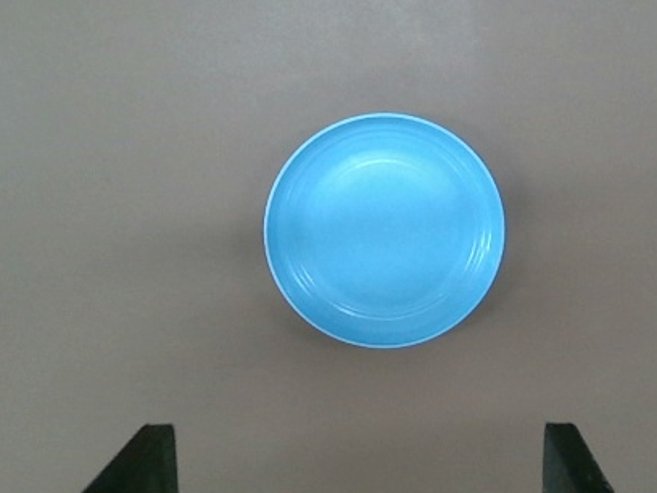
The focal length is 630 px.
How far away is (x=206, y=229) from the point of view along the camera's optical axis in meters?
0.548

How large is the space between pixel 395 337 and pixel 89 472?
30.8 cm

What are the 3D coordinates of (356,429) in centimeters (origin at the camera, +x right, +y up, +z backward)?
(2.7, -16.6, -58.2)

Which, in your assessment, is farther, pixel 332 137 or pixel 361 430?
pixel 361 430

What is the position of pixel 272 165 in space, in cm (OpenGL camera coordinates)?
(-4.6, 6.9, -53.1)

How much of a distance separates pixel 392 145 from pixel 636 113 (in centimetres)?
21.2

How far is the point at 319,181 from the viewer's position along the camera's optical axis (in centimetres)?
52.3

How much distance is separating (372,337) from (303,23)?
269 mm

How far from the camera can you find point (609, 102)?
49.9 cm

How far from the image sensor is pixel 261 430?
0.588 metres

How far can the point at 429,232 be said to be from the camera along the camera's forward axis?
0.527 m

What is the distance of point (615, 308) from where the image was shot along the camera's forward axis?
54.0 centimetres

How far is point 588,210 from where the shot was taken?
1.711 ft

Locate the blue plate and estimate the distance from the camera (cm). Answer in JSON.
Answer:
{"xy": [384, 232], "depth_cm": 53.1}

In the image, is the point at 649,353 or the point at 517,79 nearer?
the point at 517,79

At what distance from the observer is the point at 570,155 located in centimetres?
51.2

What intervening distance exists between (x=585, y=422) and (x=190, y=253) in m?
0.389
